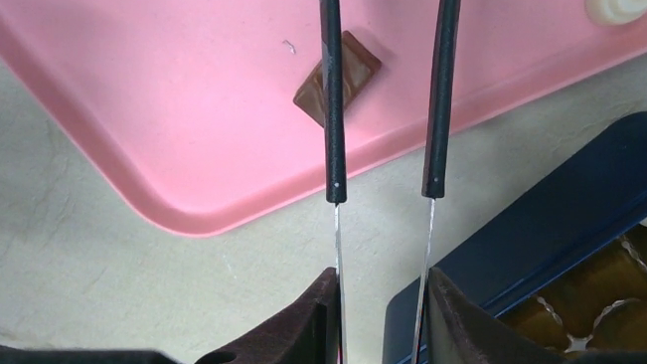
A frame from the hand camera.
I need the pink tray at x=161, y=69 at the brown bar at x=360, y=64. Do I move it left or right in the picture?
Answer:
Right
Would a 0.1 meters advance along the gripper axis leave the fingertips short of the level of the brown bar at x=360, y=64? (yes/no)
Answer:
No
Is advancing the gripper 0.13 meters too little to take its fingertips up to the pink tray at x=161, y=69? (yes/no)
Answer:
No
